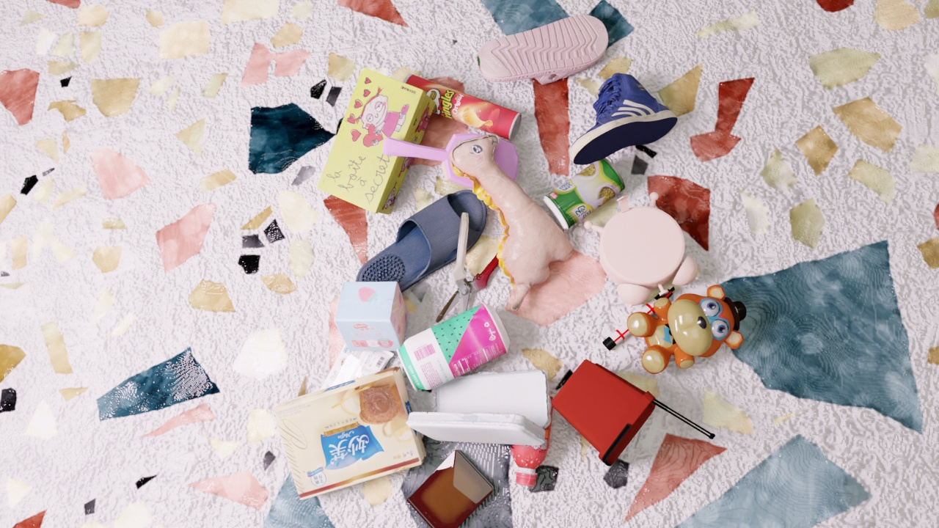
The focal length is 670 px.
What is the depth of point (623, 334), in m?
1.065
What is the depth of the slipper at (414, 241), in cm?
112.3
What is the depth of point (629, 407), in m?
0.917
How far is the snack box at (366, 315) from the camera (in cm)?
109.1
